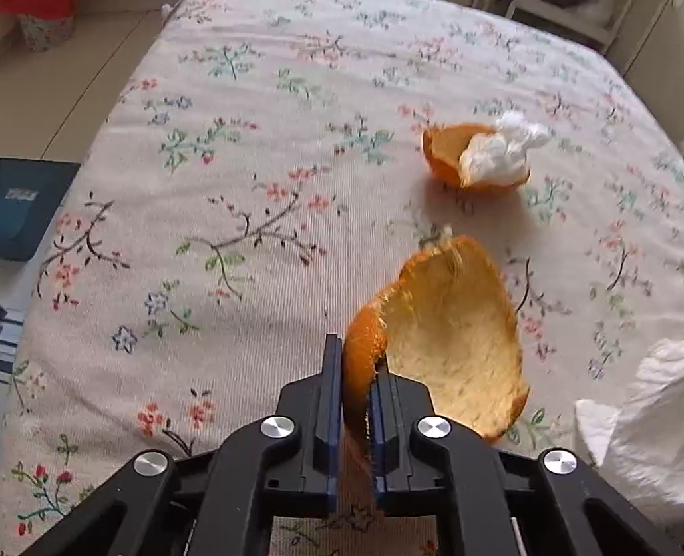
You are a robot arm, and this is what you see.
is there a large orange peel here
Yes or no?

yes

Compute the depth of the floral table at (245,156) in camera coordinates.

0.190 m

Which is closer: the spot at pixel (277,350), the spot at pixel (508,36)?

the spot at pixel (277,350)

